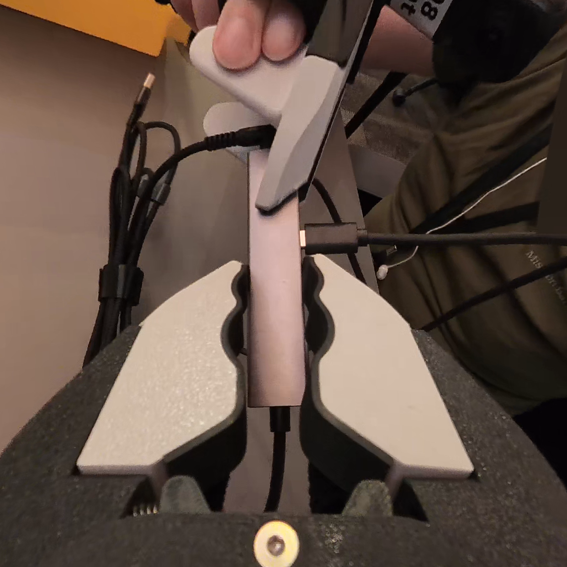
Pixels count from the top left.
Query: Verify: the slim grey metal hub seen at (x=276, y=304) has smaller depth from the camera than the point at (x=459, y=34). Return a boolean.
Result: True
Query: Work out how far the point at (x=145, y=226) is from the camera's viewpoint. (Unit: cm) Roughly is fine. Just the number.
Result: 24
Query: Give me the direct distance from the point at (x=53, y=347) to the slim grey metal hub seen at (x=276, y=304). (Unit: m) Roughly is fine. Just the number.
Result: 0.18
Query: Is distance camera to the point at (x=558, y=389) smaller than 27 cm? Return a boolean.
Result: False
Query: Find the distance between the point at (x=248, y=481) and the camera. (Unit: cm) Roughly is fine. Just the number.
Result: 27
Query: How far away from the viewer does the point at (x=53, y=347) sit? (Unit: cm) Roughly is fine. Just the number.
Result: 23
